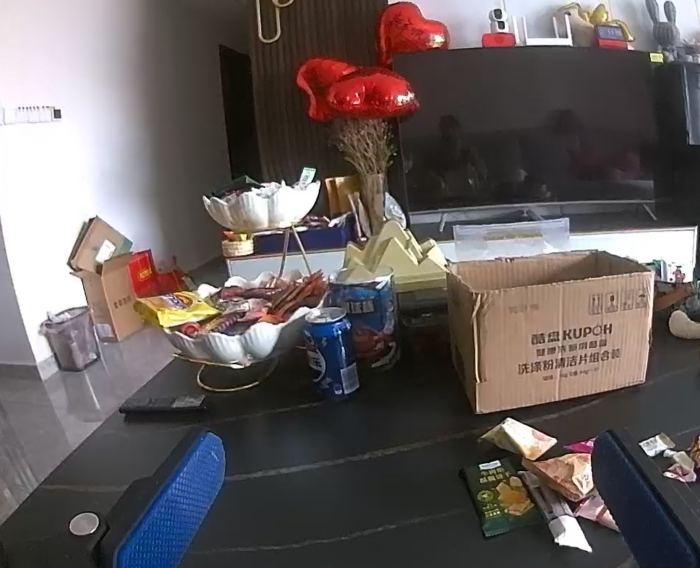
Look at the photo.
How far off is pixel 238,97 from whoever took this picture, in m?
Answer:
3.880 m
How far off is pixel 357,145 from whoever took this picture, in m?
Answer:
1.783 m
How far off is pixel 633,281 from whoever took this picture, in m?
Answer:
0.424 m
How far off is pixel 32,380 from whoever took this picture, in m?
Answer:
1.820 m
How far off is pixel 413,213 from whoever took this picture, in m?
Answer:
1.898 m
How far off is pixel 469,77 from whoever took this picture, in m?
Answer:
1.666 m
